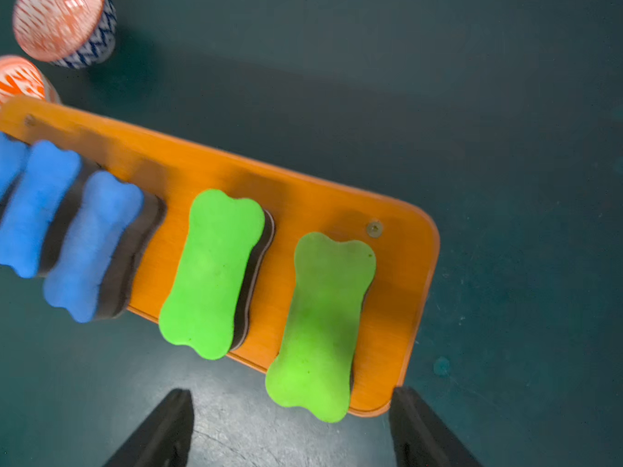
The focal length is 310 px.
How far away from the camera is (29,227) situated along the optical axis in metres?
0.155

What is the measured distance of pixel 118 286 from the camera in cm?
15.9

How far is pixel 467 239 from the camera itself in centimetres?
29.5

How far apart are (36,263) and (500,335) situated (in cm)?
34.0

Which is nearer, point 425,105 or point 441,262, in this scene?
point 441,262

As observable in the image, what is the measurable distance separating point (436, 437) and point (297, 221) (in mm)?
109

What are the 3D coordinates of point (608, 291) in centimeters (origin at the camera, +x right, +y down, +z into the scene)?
(23.9, 4.4, 27.8)

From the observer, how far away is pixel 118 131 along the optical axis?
0.606 feet

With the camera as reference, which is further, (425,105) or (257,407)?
(425,105)

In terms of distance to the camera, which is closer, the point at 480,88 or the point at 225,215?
the point at 225,215

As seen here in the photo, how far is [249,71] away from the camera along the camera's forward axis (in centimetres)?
34.7

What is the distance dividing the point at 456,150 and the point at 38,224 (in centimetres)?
33.2

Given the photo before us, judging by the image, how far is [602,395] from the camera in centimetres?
26.7

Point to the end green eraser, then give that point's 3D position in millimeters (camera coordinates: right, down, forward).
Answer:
(320, 328), at (3, 38, 134)

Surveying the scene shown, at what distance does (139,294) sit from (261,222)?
0.087 meters

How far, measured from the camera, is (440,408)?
0.275 metres

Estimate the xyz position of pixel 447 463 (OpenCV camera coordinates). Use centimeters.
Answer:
(2.8, 4.6, 6.9)

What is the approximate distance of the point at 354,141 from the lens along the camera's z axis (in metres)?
0.321
